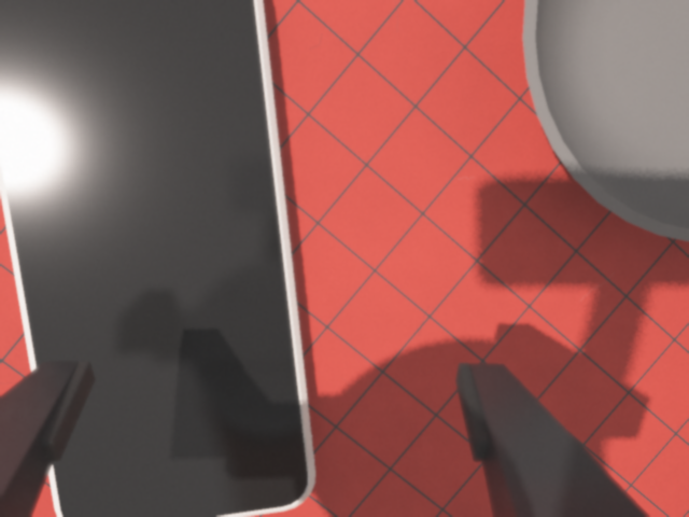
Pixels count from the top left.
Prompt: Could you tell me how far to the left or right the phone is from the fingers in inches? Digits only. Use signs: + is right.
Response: -1.3

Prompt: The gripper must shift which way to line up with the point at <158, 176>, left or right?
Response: left

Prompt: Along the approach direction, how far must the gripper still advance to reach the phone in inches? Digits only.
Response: 1.7

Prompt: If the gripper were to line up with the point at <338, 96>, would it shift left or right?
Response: right

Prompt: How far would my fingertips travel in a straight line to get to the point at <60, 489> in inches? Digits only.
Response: 3.2

